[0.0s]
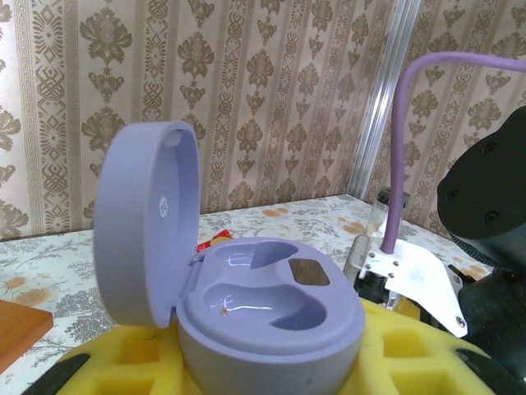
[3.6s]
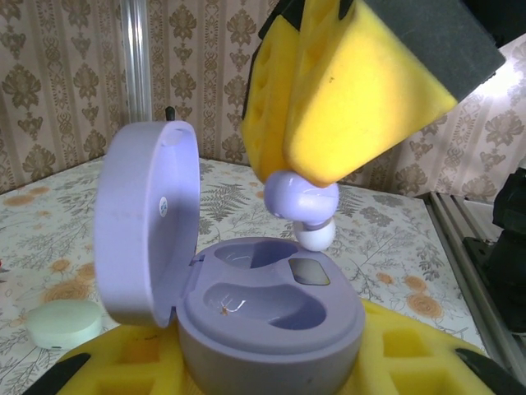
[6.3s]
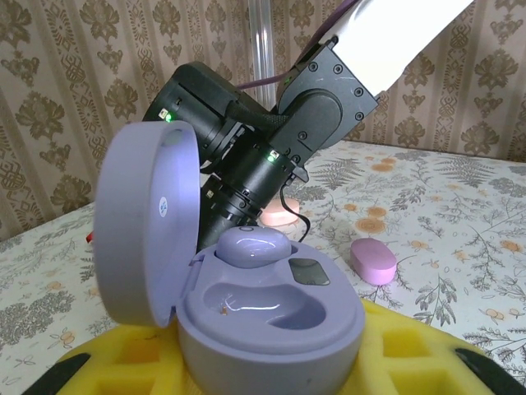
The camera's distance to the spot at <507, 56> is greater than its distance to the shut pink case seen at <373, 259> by 24.8 centimeters.
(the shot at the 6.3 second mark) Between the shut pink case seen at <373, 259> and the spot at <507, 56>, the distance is 53.0 centimeters.
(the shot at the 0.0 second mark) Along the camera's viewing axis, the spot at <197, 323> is 5.7 centimeters out.
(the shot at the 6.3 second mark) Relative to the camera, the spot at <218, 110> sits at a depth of 24.5 centimeters.
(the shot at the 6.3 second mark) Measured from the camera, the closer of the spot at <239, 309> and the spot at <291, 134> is the spot at <239, 309>.
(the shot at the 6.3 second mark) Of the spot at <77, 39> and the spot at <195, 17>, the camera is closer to the spot at <77, 39>.
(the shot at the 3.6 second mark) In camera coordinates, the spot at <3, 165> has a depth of 53.2 centimeters.
